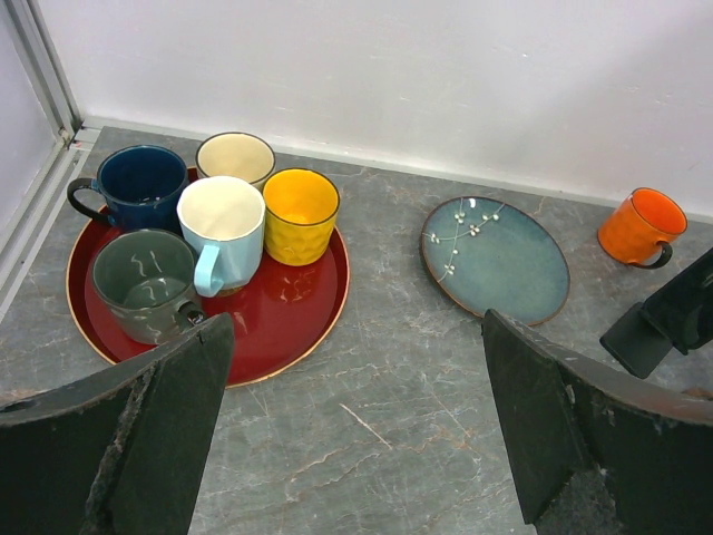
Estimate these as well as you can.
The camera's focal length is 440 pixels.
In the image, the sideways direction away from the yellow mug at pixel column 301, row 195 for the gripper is right.
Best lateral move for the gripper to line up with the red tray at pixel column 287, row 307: left.
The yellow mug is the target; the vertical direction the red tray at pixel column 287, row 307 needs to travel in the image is up.
